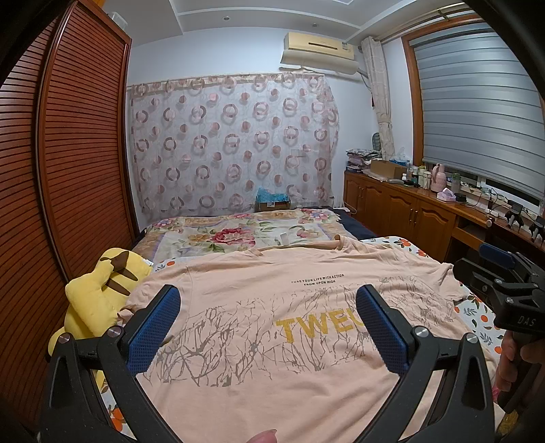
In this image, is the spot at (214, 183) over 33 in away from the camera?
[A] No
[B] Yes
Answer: [B] Yes
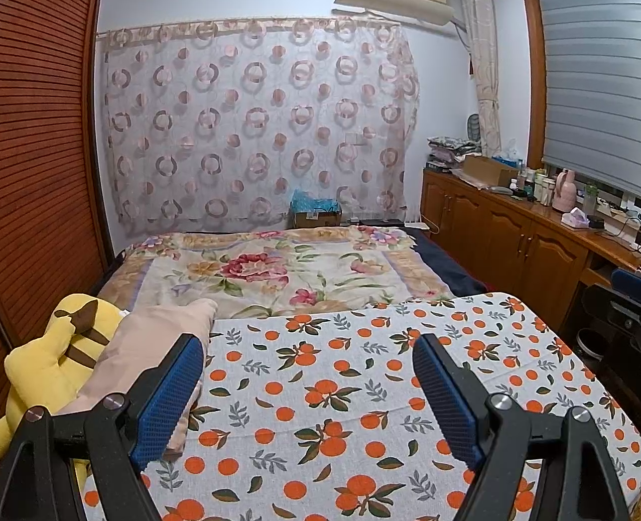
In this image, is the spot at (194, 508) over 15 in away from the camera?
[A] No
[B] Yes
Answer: [A] No
